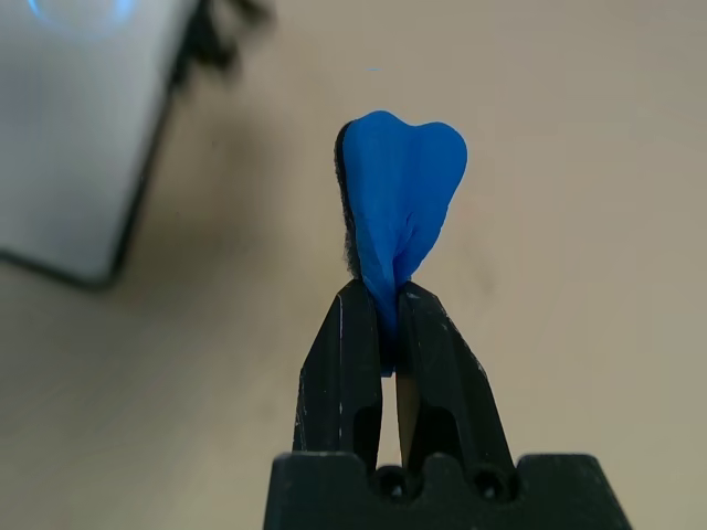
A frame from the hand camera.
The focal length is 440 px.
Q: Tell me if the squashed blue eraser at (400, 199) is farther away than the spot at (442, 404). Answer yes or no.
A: Yes
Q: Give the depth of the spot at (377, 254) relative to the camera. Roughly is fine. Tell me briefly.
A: Its depth is about 4 inches.
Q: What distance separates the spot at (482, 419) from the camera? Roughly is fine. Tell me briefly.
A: About 3 inches.
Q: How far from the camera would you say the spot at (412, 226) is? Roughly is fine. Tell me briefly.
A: That's 5 inches.
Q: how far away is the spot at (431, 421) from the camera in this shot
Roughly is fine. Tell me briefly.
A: Approximately 3 inches.
